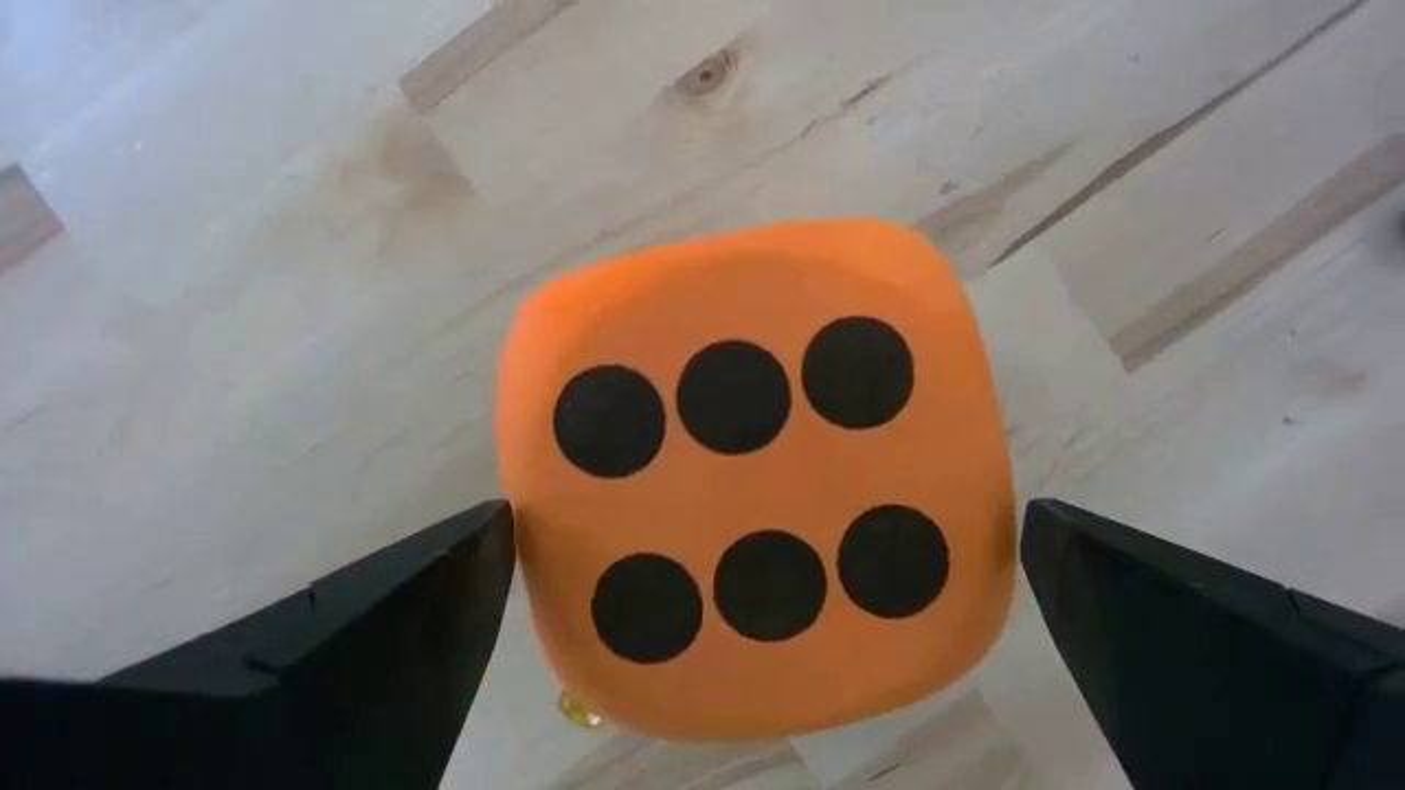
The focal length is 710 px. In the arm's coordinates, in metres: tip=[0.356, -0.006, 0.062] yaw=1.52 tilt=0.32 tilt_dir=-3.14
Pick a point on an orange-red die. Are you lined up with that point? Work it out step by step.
Orange-red die: at (754, 459)
Spot straight below the gripper: (774, 525)
Error right in the image ≈ -0.003 m
Error up in the image ≈ 0.010 m
Image right, in the arm's axes = (cos(yaw), sin(yaw)) = (cos(1.52), sin(1.52)) = (0.051, 0.999)
Image up, in the arm's axes = (-sin(yaw), cos(yaw)) = (-0.999, 0.051)
Move = error right · image right + error up · image up = -0.003 · (0.051, 0.999) + 0.010 · (-0.999, 0.051) = (-0.010, -0.002) m
Goal = tip + move = (0.356, -0.006) + (-0.010, -0.002) = (0.346, -0.008) m
Distance to move = √((-0.010)² + (-0.002)²) = 0.010 m
Lined up (within 0.02 m)? 0.010 < 0.02, so yes
